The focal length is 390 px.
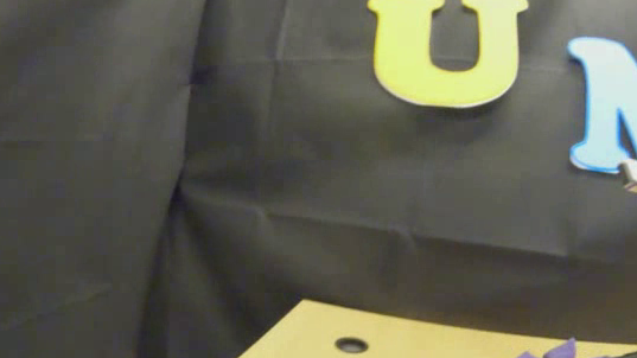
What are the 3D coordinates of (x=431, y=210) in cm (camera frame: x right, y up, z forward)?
(22.4, -6.7, 73.0)

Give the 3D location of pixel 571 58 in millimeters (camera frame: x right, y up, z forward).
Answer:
(510, 307, 622)

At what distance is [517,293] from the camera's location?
0.649 m

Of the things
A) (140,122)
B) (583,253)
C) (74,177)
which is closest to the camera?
(583,253)

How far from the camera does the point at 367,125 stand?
801 mm

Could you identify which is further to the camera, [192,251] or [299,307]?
[192,251]

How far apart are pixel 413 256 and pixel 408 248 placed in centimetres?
2.2

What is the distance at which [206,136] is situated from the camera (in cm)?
98.7

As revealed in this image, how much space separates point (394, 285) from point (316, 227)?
225 millimetres

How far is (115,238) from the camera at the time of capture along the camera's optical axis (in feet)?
2.705

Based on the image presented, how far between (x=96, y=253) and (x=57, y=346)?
10.56 inches

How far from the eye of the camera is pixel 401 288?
748 mm

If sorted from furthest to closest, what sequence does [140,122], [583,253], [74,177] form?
[140,122] → [74,177] → [583,253]

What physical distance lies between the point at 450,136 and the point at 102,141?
77.3 centimetres

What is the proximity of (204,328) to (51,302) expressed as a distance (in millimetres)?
480

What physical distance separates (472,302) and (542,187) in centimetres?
29.9

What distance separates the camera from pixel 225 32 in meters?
1.009

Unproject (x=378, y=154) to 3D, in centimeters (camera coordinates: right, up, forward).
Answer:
(12.5, 5.9, 78.4)

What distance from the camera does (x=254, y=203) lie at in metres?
0.907

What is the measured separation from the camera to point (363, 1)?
854 mm

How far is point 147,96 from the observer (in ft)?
3.055
